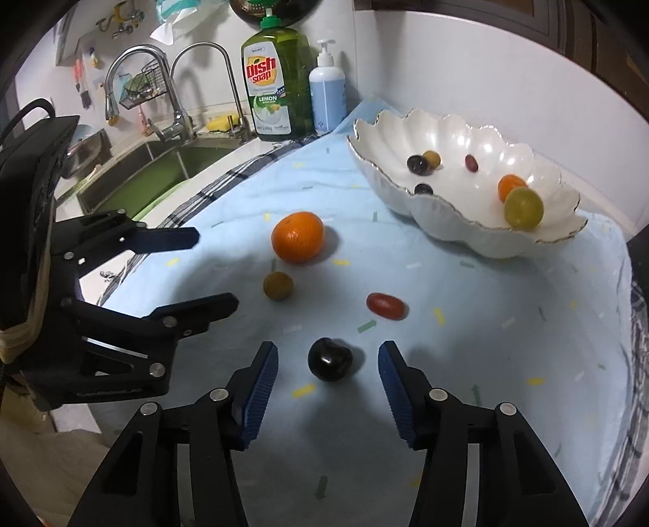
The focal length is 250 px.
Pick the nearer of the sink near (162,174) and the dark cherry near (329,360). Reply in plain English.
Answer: That's the dark cherry.
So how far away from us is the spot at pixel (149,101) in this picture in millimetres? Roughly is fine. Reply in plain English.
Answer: About 640 millimeters from the camera.
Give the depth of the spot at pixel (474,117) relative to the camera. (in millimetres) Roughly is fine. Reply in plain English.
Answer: It's 282 millimeters away.
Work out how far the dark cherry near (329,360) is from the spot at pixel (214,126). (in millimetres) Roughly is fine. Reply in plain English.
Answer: Straight line: 650 millimeters.
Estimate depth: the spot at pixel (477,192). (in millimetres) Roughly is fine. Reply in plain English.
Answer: 262 millimeters or so.
